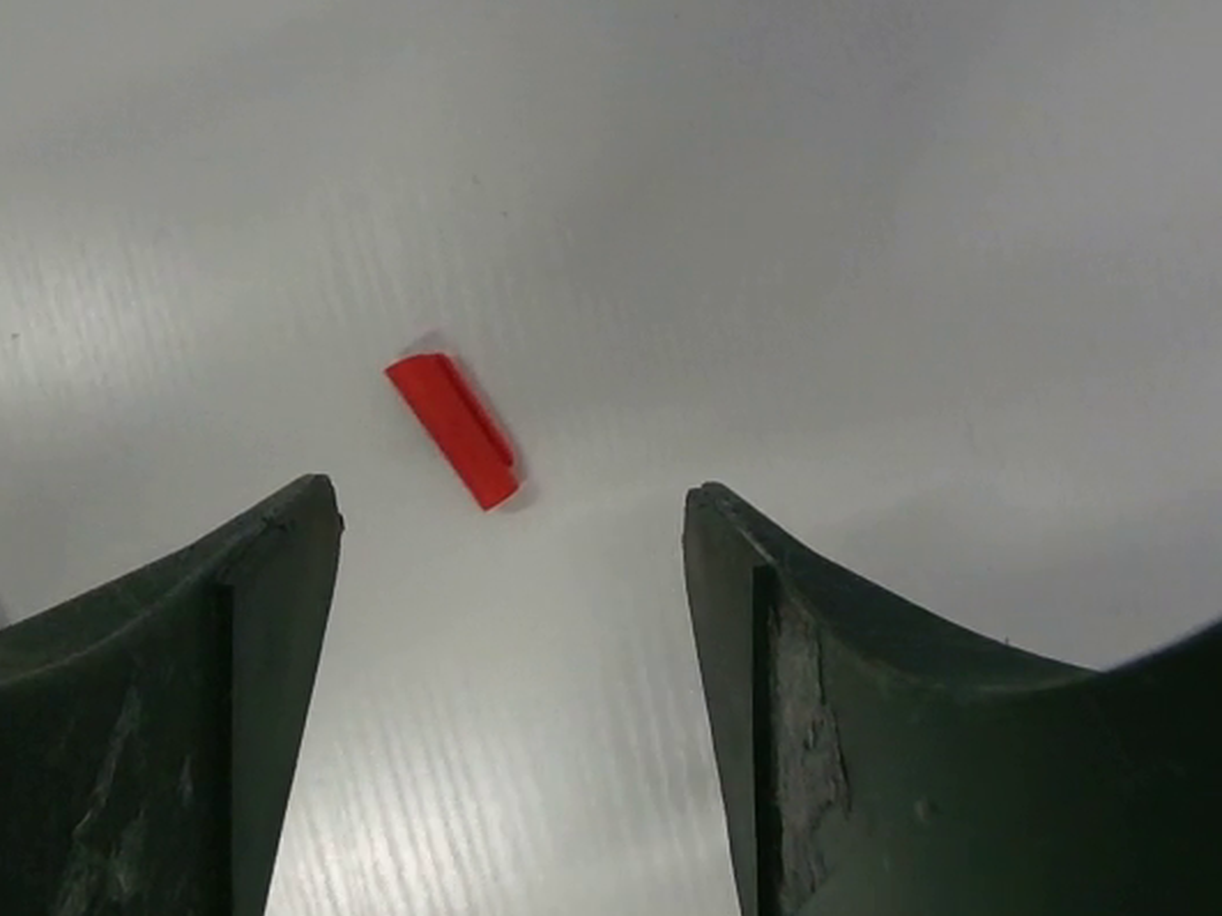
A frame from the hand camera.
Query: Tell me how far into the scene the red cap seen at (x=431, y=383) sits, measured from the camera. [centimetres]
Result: 21.6 cm
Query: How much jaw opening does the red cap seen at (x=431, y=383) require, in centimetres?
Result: 1.4 cm
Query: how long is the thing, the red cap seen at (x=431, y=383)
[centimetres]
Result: 4.0 cm
